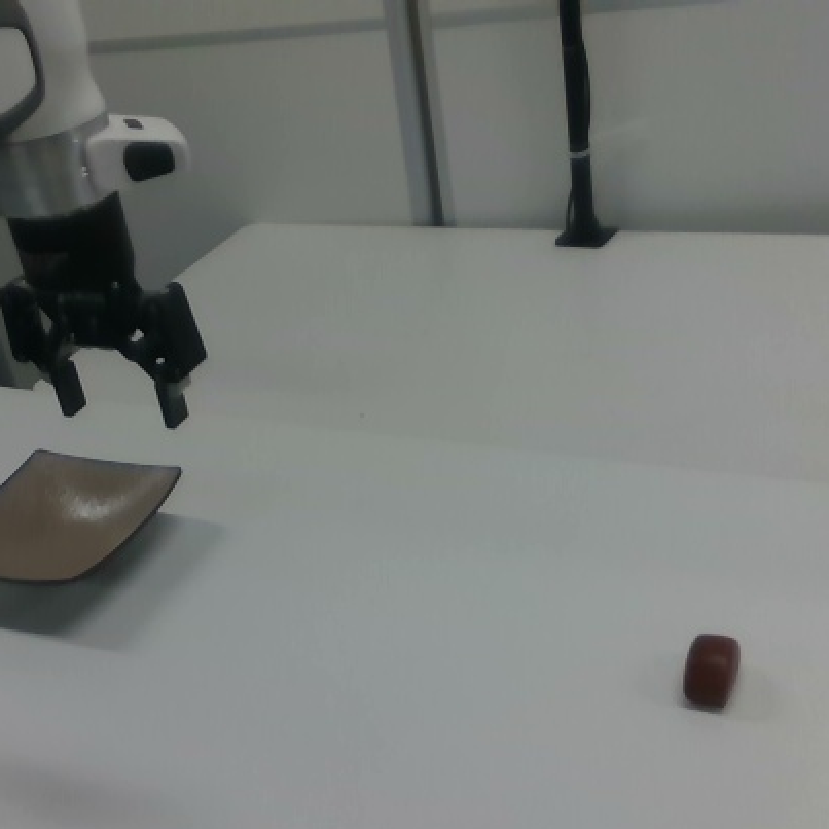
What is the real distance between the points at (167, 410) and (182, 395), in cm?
1.4
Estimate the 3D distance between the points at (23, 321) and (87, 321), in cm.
6.9
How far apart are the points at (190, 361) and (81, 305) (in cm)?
8.4
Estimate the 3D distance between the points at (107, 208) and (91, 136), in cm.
5.2
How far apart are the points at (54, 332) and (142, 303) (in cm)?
7.7
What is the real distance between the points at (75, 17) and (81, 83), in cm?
3.8
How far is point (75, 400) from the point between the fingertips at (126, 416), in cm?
4.5
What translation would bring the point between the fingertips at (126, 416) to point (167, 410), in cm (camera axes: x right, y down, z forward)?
3.5, -0.2, -3.9
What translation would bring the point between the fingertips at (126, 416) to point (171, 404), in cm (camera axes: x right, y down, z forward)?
3.8, -0.6, -3.8
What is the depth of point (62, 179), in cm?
77.4
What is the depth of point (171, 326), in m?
0.829
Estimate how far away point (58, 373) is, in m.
0.908
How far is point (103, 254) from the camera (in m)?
0.814
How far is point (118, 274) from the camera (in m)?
0.827
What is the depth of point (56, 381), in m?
0.907
